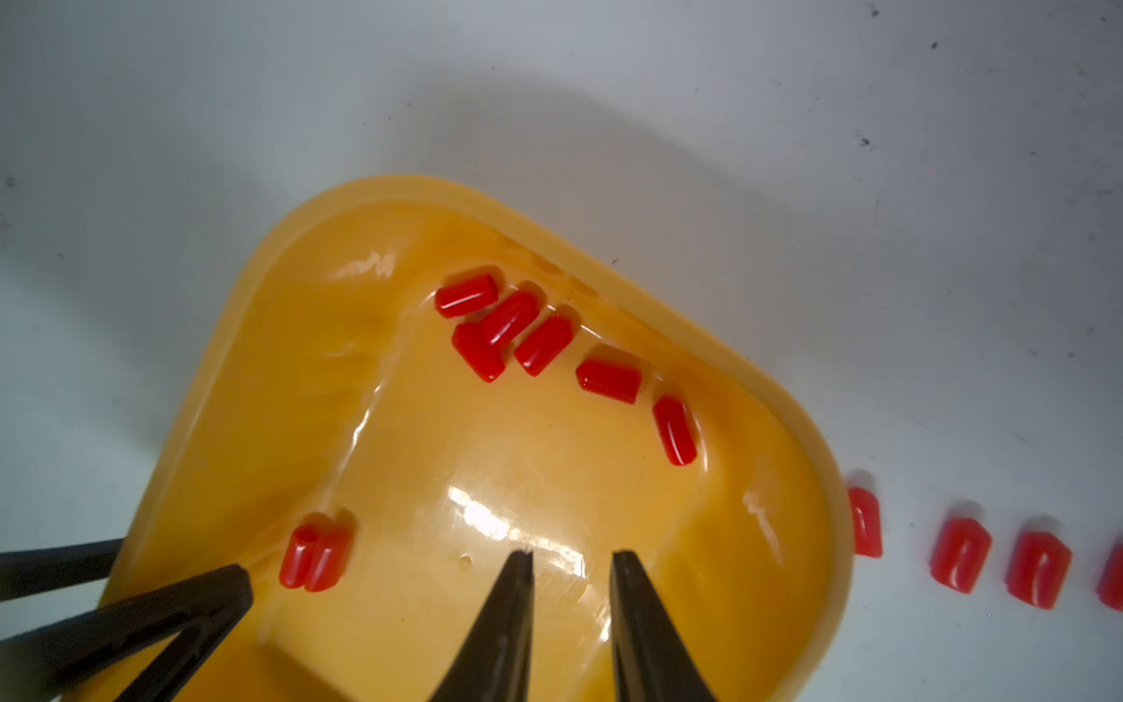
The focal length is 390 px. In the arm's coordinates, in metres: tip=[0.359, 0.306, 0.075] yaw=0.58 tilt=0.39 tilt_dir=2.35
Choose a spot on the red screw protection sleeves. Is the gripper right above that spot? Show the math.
Red screw protection sleeves: at (510, 317)
Where the gripper would land: (577, 473)
Error right in the image ≈ -0.025 m
Error up in the image ≈ 0.057 m
Image right, in the arm's axes = (cos(yaw), sin(yaw)) = (cos(0.58), sin(0.58)) = (0.836, 0.548)
Image up, in the arm's axes = (-sin(yaw), cos(yaw)) = (-0.548, 0.836)
Move = error right * image right + error up * image up = -0.025 * (0.836, 0.548) + 0.057 * (-0.548, 0.836) = (-0.052, 0.034) m
Goal = tip + move = (0.359, 0.306) + (-0.052, 0.034) = (0.307, 0.340) m
Length of the move = sqrt((-0.052)^2 + 0.034^2) = 0.062 m
Lined up (within 0.02 m)? 0.062 >= 0.02, so no
